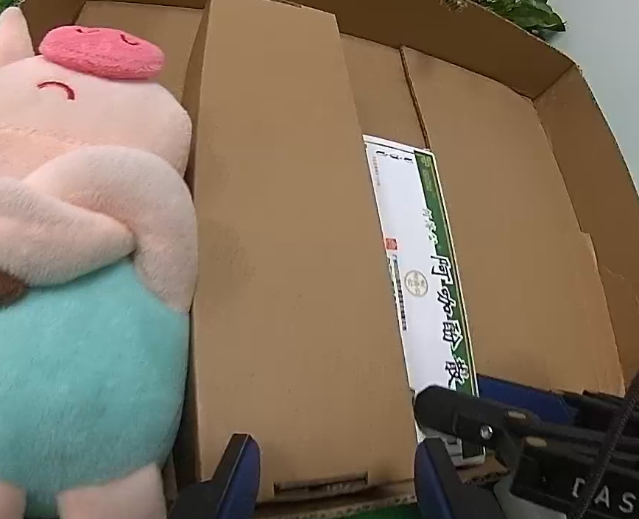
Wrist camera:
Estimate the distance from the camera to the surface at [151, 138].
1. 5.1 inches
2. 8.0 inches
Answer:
1.
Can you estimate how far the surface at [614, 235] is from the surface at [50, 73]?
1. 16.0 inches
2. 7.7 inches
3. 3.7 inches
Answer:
1.
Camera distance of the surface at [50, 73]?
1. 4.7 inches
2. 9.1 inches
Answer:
1.
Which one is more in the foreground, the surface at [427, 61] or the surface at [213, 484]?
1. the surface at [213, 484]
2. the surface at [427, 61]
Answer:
1.
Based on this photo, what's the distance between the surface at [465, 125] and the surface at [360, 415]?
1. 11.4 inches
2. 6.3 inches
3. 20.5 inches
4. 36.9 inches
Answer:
1.
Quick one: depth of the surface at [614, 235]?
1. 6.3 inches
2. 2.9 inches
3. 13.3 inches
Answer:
3.
